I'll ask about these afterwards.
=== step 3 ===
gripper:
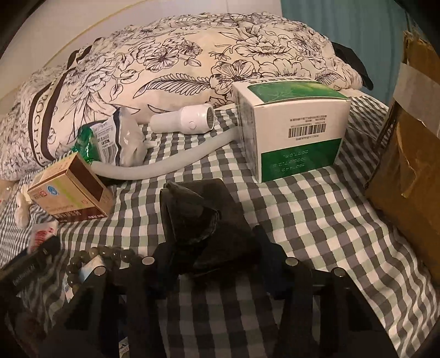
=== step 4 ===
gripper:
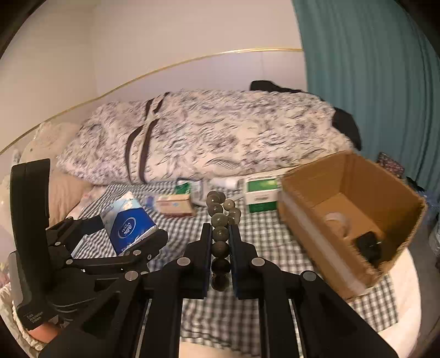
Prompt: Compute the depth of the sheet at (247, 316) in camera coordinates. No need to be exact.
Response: 9 inches

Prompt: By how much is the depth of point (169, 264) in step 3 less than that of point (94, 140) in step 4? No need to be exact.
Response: 28 inches

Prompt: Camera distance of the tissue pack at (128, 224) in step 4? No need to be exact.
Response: 8 inches

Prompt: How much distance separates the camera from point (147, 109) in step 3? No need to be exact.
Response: 10 inches

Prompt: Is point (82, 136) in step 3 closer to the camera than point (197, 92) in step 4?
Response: Yes

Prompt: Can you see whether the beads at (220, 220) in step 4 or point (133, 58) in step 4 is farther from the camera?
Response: Point (133, 58) in step 4

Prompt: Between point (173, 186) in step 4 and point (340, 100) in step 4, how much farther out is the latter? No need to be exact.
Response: 15 inches

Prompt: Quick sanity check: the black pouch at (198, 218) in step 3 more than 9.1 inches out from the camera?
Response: No

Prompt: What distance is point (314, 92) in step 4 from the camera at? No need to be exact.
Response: 41 inches

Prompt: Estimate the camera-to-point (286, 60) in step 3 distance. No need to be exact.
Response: 10 inches

